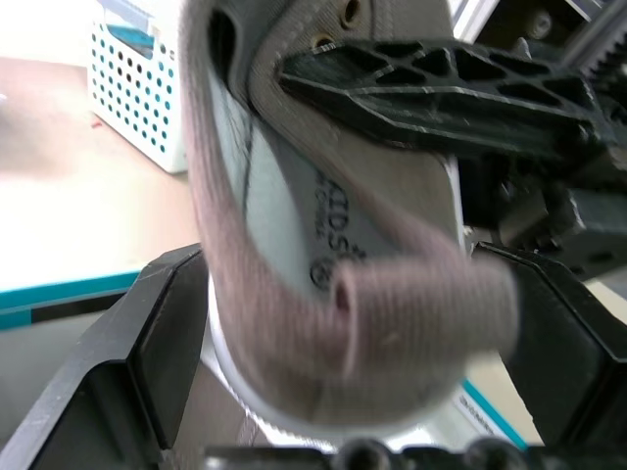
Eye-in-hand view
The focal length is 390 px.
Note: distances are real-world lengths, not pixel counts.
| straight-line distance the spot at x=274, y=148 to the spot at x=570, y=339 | 0.069 m |
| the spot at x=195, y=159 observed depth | 0.073 m |
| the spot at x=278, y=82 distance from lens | 0.086 m |
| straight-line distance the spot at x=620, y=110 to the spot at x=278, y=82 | 0.087 m |
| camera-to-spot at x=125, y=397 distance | 0.062 m |
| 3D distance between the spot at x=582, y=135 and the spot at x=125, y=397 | 0.107 m |
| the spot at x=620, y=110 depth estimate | 0.097 m |
